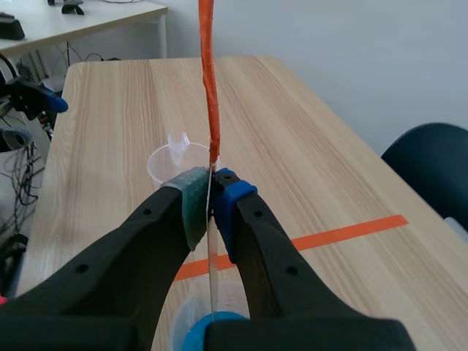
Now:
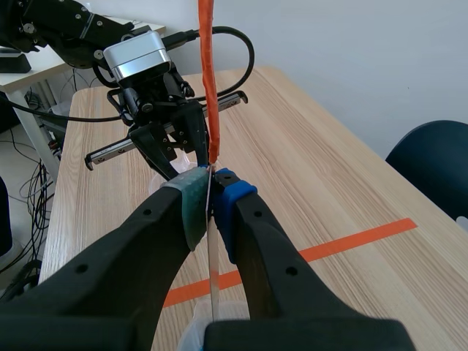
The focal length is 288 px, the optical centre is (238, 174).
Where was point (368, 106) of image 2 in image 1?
[366, 105]
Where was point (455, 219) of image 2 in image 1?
[444, 218]
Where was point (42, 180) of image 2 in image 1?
[29, 155]
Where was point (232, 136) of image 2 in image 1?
[231, 122]
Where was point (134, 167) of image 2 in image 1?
[130, 145]
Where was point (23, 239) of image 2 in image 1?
[5, 214]
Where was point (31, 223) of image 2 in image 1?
[14, 198]
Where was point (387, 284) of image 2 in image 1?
[377, 276]
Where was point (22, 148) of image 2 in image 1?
[10, 120]
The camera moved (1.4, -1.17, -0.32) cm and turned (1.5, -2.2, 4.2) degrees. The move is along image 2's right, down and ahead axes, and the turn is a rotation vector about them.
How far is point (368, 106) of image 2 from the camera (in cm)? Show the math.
Match in image 1: (366, 105)
Lens distortion: small
Without the rotation = (366, 105) rotated by (-1.5, 2.2, -4.2) degrees = (373, 102)
Disparity in x = 373 - 368 = 5 px, too small to triangulate
Depth by eye ≈ 100.2 cm
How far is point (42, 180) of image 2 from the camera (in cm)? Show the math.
Match in image 1: (29, 155)
Lens distortion: small
Without the rotation = (29, 155) rotated by (-1.5, 2.2, -4.2) degrees = (45, 177)
Disparity in x = 45 - 42 = 3 px, too small to triangulate
Depth by eye ≈ 119.1 cm
